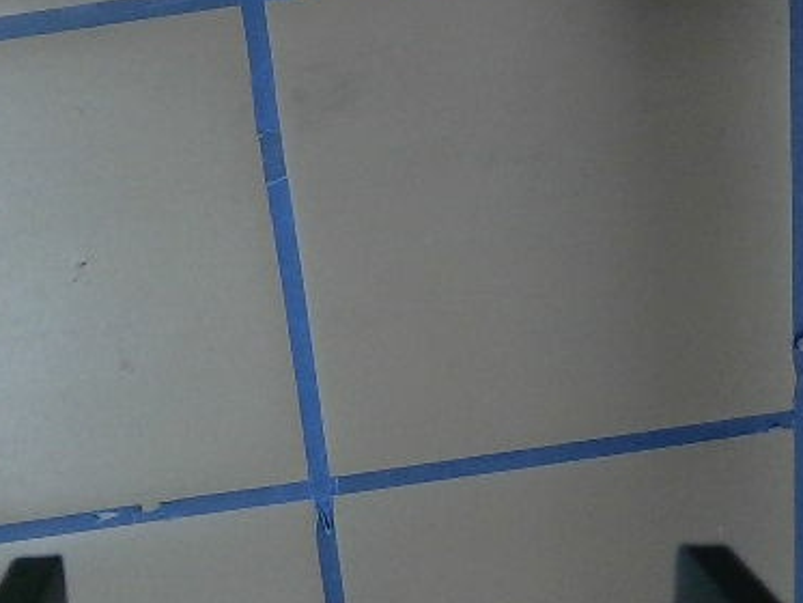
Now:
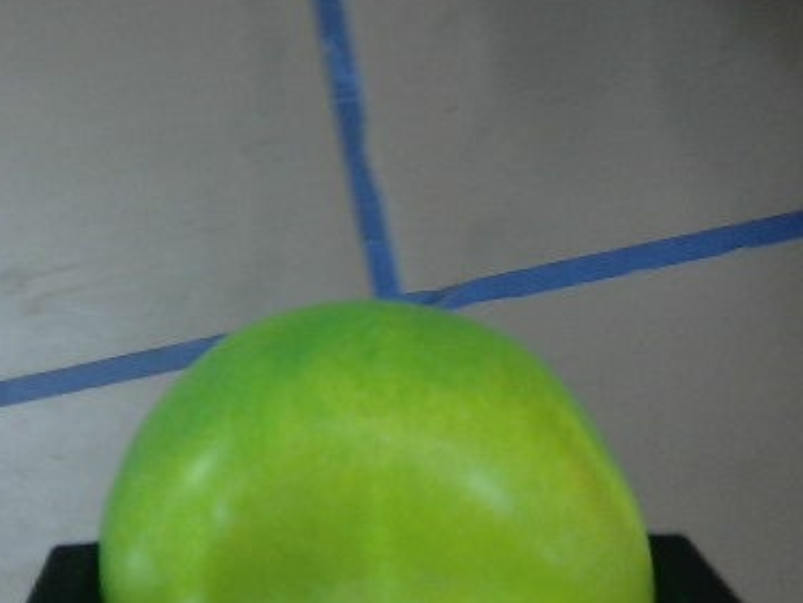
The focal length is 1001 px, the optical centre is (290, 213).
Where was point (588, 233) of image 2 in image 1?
out of view
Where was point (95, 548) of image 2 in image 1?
on the gripper
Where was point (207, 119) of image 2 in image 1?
out of view
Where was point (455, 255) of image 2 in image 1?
out of view
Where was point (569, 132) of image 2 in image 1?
out of view
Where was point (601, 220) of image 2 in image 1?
out of view
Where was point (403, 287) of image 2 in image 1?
out of view
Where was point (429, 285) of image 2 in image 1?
out of view
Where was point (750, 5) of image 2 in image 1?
out of view
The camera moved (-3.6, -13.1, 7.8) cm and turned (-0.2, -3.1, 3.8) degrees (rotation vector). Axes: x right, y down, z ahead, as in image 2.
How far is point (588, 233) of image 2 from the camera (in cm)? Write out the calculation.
Match in image 1: out of view, so can't triangulate
Estimated depth ~ 34.4 cm
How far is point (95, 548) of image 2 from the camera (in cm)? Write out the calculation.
Match in image 1: it moves with the camera, so can't triangulate
Estimated depth ~ 14.7 cm
